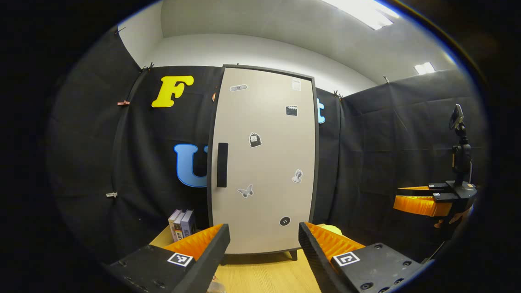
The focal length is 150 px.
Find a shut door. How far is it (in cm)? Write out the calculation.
Pixel: (264, 163)
Opposite edges: (207, 157), (317, 166)
Size in the image = √((317 - 207)² + (166 - 157)²) = 110 px
True size ≈ 39.3 cm
Distance from the camera = focal length × true size / size in the image = 150 × 39.3 / 110 = 53.6 cm
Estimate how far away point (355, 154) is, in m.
1.128
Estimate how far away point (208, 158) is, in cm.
46.0
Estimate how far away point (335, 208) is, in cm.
122.4
